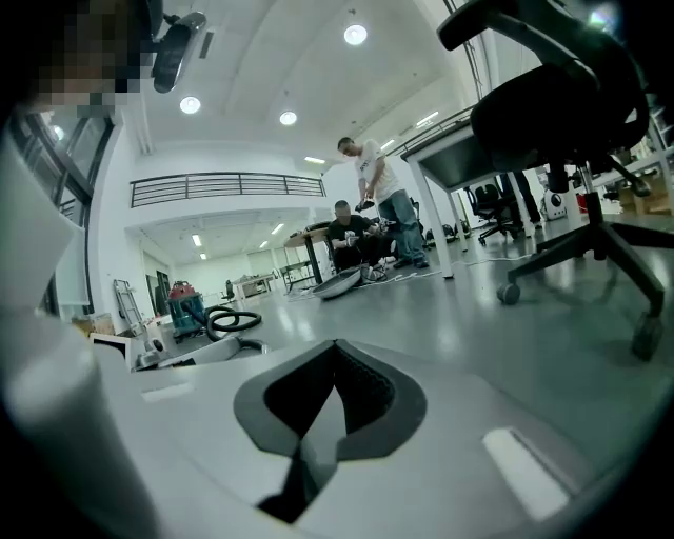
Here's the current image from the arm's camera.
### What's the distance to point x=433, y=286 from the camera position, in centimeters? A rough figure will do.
74cm

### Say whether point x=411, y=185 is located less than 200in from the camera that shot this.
yes

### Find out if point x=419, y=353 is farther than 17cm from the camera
yes

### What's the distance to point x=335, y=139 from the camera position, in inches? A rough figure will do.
239in

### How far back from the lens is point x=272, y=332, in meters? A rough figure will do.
0.81m

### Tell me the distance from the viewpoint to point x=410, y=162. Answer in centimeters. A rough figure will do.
76cm

